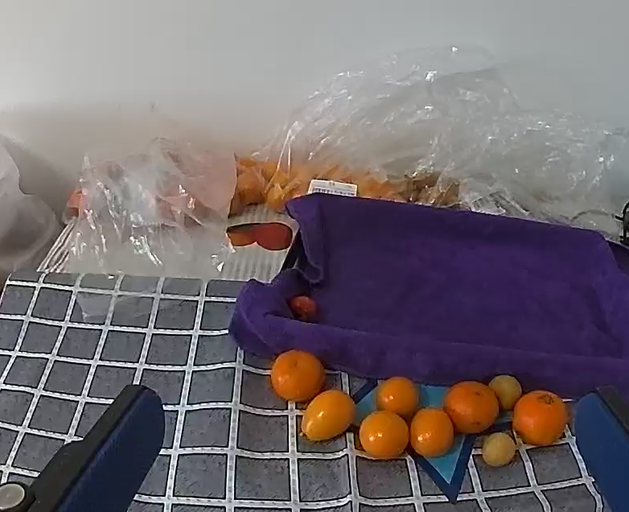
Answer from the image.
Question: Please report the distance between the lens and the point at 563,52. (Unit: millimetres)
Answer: about 550 mm

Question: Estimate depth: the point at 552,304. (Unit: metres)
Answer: about 0.440 m

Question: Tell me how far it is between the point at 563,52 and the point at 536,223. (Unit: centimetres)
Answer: about 25.0 cm

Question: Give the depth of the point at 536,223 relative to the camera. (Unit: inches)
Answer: about 19.7 in

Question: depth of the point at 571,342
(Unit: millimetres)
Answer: about 398 mm

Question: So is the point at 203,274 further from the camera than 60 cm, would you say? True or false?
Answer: false

